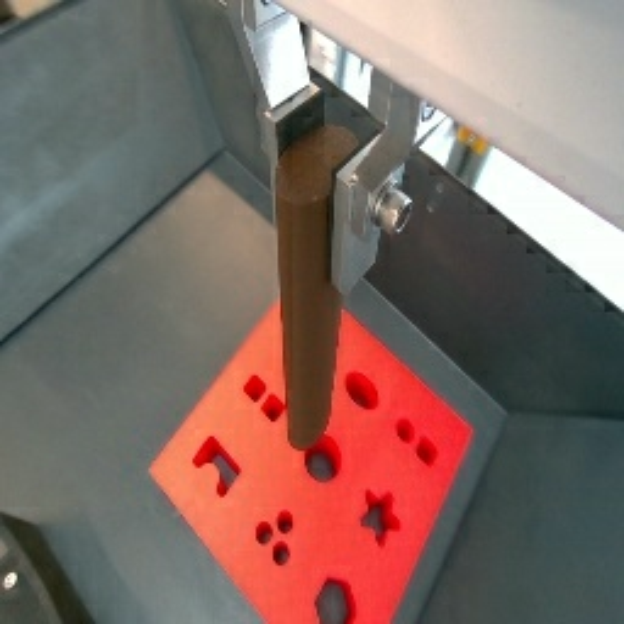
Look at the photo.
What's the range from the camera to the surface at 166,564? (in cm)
37

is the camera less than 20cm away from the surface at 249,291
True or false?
False

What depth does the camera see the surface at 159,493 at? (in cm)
40

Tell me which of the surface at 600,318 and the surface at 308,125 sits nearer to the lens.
surface at 308,125

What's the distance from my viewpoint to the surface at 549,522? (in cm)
35

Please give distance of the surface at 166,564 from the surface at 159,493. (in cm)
5

